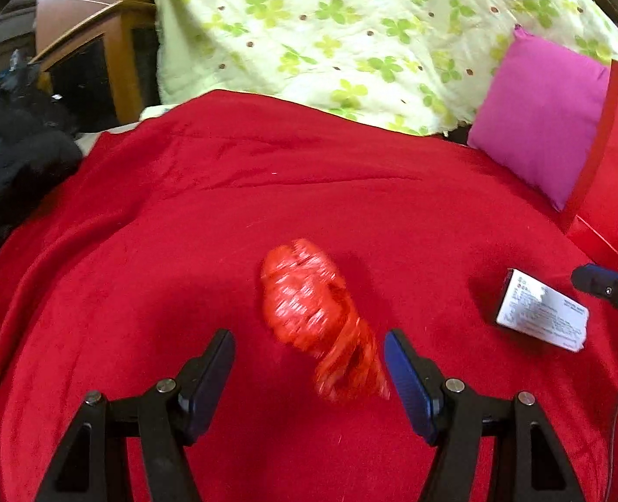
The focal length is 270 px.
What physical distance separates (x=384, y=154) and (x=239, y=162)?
0.23 m

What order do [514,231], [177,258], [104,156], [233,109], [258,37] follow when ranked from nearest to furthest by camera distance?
[177,258]
[514,231]
[104,156]
[233,109]
[258,37]

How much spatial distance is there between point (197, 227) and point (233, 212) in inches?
1.79

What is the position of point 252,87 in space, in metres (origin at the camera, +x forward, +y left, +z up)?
(0.593, 0.147, 0.429)

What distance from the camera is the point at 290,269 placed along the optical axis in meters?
0.18

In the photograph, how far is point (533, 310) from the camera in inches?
6.03

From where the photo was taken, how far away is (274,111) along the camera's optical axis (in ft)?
1.41

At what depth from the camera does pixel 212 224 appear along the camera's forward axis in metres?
0.28

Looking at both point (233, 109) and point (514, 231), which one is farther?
point (233, 109)

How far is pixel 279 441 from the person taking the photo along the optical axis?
0.13m

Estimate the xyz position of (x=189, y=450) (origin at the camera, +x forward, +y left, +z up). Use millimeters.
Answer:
(120, 76, -125)

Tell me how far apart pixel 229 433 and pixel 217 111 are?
453 mm

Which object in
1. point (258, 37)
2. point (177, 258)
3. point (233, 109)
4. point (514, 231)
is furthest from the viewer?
point (258, 37)

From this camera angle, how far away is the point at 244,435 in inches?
5.20

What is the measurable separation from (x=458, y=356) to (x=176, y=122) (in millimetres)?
483

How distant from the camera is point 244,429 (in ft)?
0.44

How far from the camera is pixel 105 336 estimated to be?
0.17m

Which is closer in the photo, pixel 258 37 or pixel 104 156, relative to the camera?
pixel 104 156

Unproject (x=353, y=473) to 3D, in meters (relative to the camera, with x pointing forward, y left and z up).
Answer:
(0.115, -0.026, -0.130)

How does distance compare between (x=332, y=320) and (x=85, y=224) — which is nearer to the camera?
(x=332, y=320)

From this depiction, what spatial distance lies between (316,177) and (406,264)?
176mm

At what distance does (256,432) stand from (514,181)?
55.2cm

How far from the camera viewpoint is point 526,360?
0.498ft
